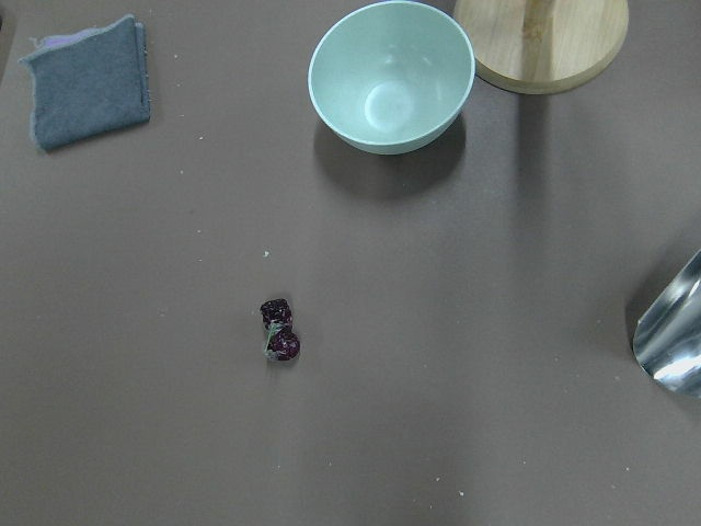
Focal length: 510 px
[request] What's nearer the camera in this picture, the spot at pixel 14,305 or the spot at pixel 604,304?
[reply] spot at pixel 604,304
[request] Estimate how far the spot at pixel 604,304 lies from the spot at pixel 14,305 in the physical scene. Answer in inches. No need to be exact.
[reply] 20
[request] Where along the depth axis is the spot at pixel 358,438, counting from the camera, in inches? No need to be exact.
[reply] 15
[request] Checking: how far is the spot at pixel 415,305 from my camera right now, in inches? No need to be exact.
[reply] 16
